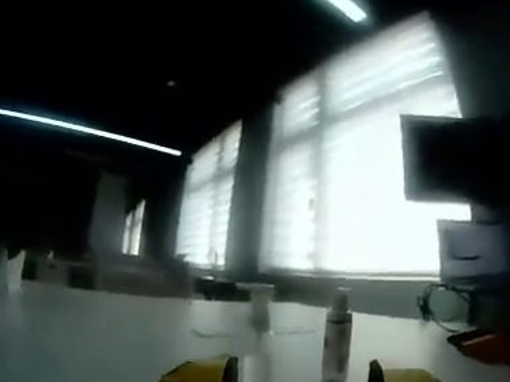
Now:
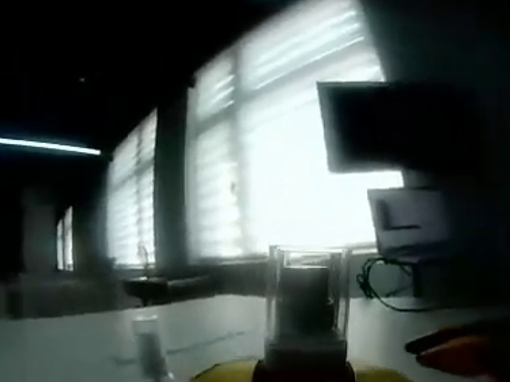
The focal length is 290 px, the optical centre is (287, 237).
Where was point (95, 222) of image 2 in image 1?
[169, 219]
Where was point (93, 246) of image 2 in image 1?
[162, 241]
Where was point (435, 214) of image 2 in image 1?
[496, 247]
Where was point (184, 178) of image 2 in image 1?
[264, 189]
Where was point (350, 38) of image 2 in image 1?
[431, 71]
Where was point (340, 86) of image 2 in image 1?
[421, 120]
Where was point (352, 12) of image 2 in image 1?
[434, 45]
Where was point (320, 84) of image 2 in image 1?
[402, 116]
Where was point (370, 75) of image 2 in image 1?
[448, 109]
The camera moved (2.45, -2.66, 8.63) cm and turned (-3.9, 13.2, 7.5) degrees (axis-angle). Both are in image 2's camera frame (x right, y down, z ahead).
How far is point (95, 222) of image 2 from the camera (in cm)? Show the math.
Match in image 1: (169, 219)
Lens distortion: too large to triangulate
Depth: about 322.3 cm
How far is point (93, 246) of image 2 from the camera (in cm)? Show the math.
Match in image 1: (162, 241)
Lens distortion: too large to triangulate
Depth: about 325.2 cm
